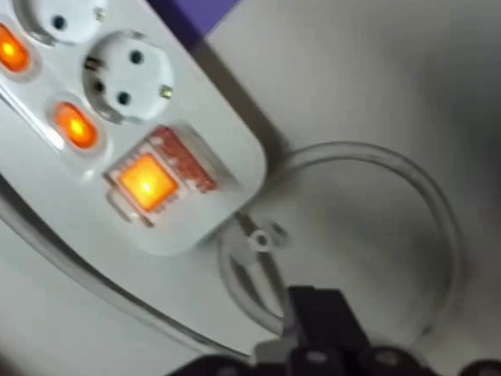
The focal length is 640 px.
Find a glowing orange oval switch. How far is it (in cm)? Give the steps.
Pixel: (75, 125)
Endpoints: (59, 105), (90, 147)
Span in the image = sqrt((90 - 59)**2 + (147 - 105)**2) = 52 px
Real span ~ 2.3 cm
Distance = focal length * real span / span in the image = 640 * 2.3 / 52 = 28.3 cm
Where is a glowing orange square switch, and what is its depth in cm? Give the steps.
Pixel: (147, 183)
Endpoints: (129, 164), (163, 202)
Span in the image = sqrt((163 - 129)**2 + (202 - 164)**2) = 51 px
Real span ~ 2.3 cm
Distance = focal length * real span / span in the image = 640 * 2.3 / 51 = 28.9 cm
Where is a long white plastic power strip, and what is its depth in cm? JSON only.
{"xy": [56, 74], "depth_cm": 27.5}
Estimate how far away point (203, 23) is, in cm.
30.6
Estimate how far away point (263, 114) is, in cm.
32.1
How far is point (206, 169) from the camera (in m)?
0.285
